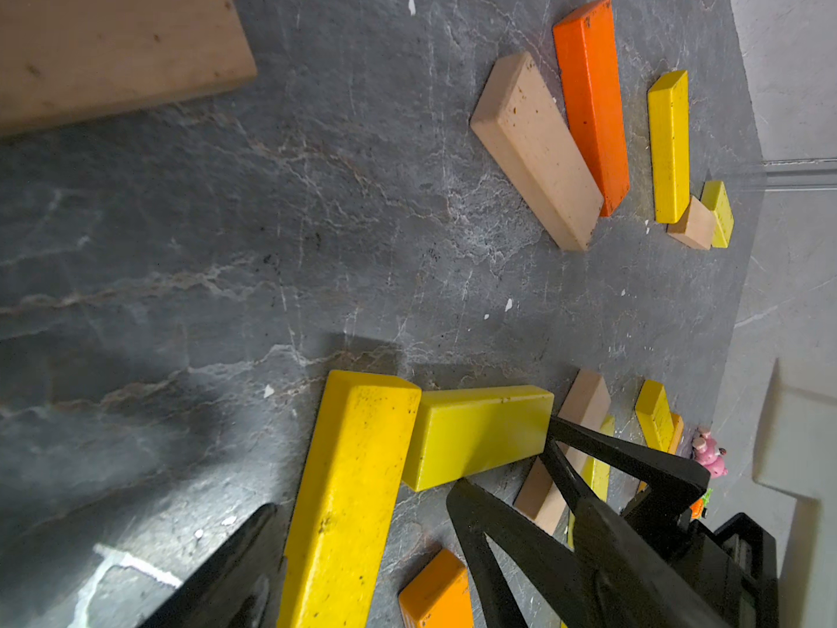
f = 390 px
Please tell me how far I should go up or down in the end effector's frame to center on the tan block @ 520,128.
The TCP, moving up or down in the gripper's own frame to center on the tan block @ 520,128, needs to go 7.9 cm up.
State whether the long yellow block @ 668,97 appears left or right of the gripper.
I'm going with right.
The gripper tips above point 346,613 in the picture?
Yes.
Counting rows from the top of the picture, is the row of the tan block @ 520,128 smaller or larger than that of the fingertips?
The row number is smaller for the tan block @ 520,128.
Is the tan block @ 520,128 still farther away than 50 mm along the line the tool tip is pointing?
Yes.
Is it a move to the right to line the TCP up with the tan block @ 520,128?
Yes.
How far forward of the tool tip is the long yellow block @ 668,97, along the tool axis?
20.9 cm.
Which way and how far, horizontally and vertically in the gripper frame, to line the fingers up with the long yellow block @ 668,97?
You'd move 14.7 cm to the right and 8.9 cm up.
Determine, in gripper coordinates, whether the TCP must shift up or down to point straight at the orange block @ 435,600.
In the tool frame, the vertical direction toward the orange block @ 435,600 is down.
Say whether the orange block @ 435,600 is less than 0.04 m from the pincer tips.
No.
